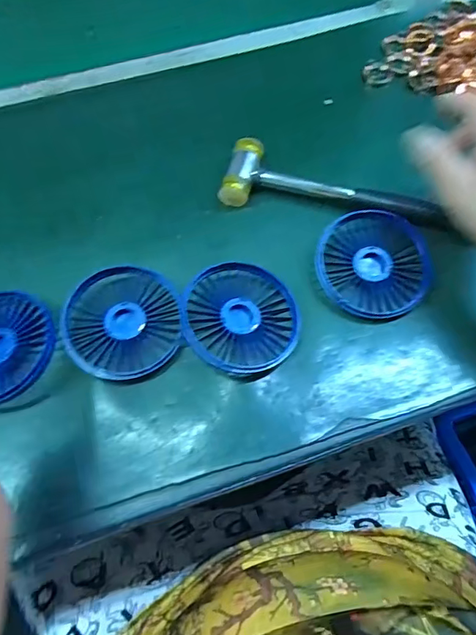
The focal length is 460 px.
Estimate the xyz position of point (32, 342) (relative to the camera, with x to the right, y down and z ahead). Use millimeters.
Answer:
(-149, 18, 330)

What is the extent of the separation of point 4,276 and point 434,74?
17.08 inches

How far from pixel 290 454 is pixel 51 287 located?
0.217 m

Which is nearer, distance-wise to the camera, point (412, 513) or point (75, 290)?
point (75, 290)

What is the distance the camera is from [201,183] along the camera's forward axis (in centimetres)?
40.3

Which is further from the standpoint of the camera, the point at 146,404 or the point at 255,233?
the point at 255,233

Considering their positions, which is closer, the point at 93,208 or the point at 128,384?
the point at 128,384

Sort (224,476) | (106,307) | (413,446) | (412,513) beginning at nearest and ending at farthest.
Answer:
(224,476), (106,307), (412,513), (413,446)

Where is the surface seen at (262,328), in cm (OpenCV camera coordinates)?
(1.9, 0.8, 34.1)

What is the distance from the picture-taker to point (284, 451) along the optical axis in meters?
0.313

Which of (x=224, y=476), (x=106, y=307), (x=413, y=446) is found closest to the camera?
(x=224, y=476)

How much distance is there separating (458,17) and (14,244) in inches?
19.68

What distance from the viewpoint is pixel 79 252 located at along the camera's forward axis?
37.0 centimetres

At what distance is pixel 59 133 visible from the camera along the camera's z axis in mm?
435

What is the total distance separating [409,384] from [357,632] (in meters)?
0.162

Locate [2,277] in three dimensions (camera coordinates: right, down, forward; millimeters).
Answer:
(-187, -32, 362)

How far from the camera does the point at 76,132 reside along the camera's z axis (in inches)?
16.99

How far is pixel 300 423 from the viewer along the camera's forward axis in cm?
32.1

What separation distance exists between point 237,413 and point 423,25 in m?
0.443

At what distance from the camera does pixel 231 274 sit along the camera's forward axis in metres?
0.358

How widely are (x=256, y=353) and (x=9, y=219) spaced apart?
24.9 centimetres

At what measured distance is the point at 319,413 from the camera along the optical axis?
32.4cm

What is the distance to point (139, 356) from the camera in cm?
33.6
